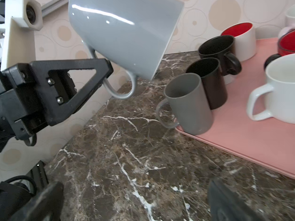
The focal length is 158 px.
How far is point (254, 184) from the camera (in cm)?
25.1
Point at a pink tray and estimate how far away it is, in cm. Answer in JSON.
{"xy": [276, 153], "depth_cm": 26.4}
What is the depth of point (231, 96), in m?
0.398
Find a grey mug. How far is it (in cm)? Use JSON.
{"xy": [124, 24], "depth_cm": 13.9}
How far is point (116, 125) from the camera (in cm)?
56.4
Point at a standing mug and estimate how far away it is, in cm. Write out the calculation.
Pixel: (187, 105)
Edge pixels: (173, 79), (190, 133)
Apparent size = sqrt((190 - 173)^2 + (133 - 79)^2) = 57 px
Physical size: about 12.5 cm
Distance = focal length * physical size / apparent size = 158 * 12.5 / 57 = 34.6 cm
